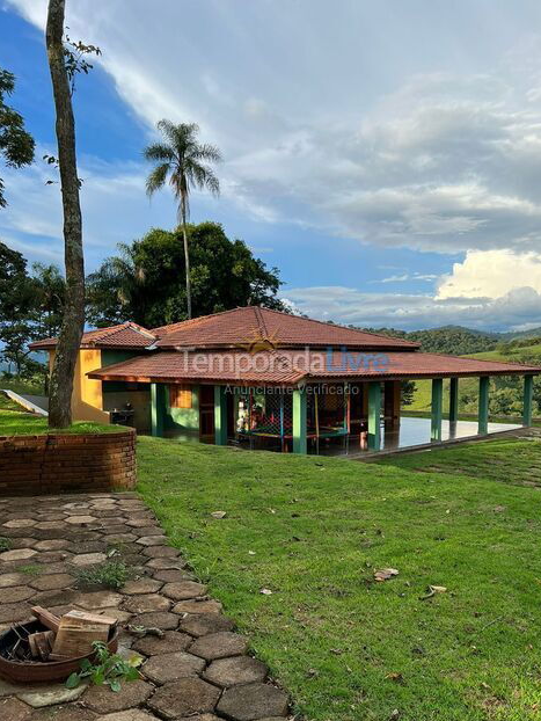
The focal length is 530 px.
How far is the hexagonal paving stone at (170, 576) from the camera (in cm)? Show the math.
Edges: (152, 576), (191, 575)
Physical size ≈ 29.1 cm
Size in the image = √((191 - 152)² + (576 - 575)²) = 39 px
Depth = focal length × physical size / size in the image = 530 × 29.1 / 39 = 395.5 cm
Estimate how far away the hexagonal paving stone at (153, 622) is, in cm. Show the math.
Edges: (131, 618), (178, 624)
Physical size ≈ 29.4 cm
Size in the image = √((178 - 131)² + (624 - 618)²) = 47 px
Depth = focal length × physical size / size in the image = 530 × 29.4 / 47 = 331.5 cm
